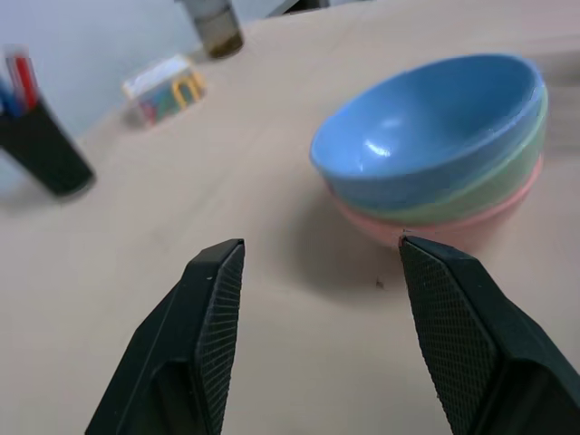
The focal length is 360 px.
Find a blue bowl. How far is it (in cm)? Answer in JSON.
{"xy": [434, 136], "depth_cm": 26.4}
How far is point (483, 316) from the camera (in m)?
0.06
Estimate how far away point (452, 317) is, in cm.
7.1
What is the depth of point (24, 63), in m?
0.39
